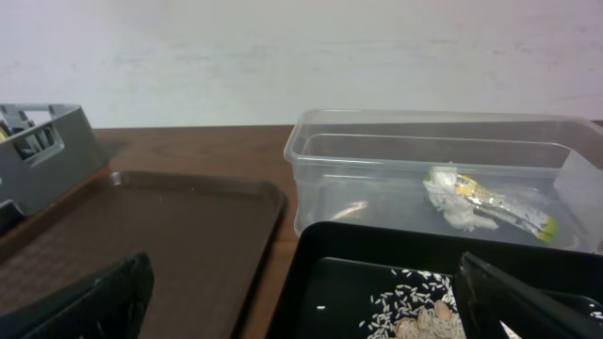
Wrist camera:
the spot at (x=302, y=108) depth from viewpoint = 60.1 cm
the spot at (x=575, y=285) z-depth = 25.9 cm
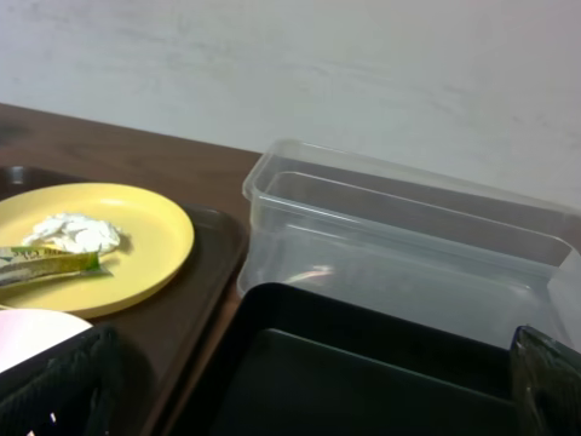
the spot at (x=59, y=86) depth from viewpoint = 60.1 cm
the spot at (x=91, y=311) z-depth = 29.1 cm
